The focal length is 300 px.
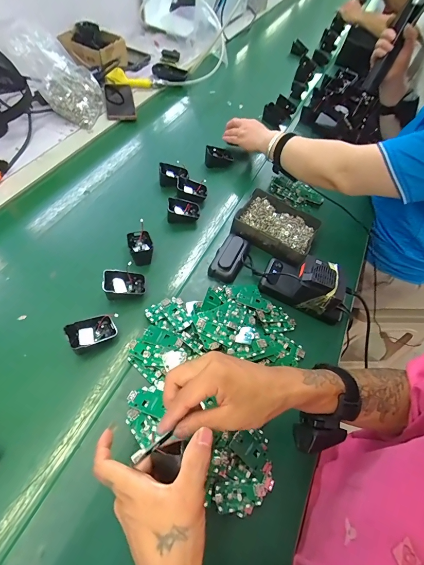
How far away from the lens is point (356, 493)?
317 millimetres

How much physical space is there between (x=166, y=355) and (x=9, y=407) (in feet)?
0.764

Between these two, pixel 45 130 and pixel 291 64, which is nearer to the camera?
pixel 45 130

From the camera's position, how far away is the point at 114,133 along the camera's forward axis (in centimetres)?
81.8

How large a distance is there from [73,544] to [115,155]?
0.730m

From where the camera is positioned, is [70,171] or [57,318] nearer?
[57,318]

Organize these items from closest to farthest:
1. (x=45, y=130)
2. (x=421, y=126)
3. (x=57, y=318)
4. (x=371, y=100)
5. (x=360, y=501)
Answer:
(x=360, y=501), (x=57, y=318), (x=421, y=126), (x=45, y=130), (x=371, y=100)

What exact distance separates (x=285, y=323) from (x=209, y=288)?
146 millimetres

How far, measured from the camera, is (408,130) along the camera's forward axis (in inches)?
25.41

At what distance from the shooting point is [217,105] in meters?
1.068

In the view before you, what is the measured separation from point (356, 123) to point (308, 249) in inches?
23.32

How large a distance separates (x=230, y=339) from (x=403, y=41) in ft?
2.621

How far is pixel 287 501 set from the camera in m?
0.487

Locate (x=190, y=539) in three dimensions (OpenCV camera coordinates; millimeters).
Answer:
(-17, 205, 239)

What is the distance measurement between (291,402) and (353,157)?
0.499 m

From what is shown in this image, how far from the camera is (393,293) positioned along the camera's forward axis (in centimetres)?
79.7

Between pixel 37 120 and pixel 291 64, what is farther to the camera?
pixel 291 64

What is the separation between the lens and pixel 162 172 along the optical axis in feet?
2.197

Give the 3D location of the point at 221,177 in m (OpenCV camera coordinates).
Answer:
(0.025, -0.287, 0.821)

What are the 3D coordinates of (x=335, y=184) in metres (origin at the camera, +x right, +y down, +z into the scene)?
(0.244, -0.194, 0.593)

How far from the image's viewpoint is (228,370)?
0.284 meters

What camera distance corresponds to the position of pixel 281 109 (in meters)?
0.911

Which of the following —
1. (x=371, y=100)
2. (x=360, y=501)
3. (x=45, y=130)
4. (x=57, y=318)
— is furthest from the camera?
(x=371, y=100)
